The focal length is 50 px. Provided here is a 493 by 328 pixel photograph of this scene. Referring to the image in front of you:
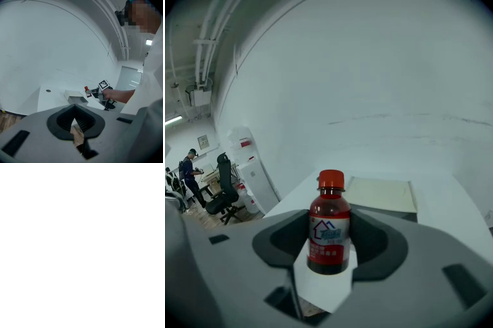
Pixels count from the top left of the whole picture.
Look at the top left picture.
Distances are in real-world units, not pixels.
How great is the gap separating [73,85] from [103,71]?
1.013 meters

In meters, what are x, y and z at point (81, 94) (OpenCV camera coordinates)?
(0.000, 0.185, 0.661)

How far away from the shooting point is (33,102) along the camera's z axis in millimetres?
445

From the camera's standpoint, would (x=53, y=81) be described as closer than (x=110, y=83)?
Yes

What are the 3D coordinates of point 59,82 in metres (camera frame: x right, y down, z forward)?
(-0.333, 0.007, 0.675)

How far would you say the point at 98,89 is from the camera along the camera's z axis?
1.206 ft

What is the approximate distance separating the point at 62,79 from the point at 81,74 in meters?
0.369

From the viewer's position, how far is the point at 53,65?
1.812 feet

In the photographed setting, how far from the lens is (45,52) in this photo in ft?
1.434

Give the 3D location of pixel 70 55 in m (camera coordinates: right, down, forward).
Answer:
(-0.153, -0.395, 0.661)

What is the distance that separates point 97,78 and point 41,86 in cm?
121.1

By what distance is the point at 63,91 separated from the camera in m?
0.684

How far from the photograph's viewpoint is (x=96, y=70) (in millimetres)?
1139

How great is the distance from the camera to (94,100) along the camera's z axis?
77.8 cm

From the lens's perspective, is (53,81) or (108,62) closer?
(53,81)

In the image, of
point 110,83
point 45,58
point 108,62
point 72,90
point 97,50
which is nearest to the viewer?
point 45,58

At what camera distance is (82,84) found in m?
0.989

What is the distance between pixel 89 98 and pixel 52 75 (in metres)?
0.669

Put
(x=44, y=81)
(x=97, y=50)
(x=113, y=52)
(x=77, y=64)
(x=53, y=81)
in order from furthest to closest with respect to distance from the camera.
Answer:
1. (x=113, y=52)
2. (x=97, y=50)
3. (x=77, y=64)
4. (x=53, y=81)
5. (x=44, y=81)

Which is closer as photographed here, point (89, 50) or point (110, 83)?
point (89, 50)

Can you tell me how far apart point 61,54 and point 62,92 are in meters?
0.537

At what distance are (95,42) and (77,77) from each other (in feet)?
2.847

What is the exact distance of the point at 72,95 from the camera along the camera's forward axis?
1.781ft
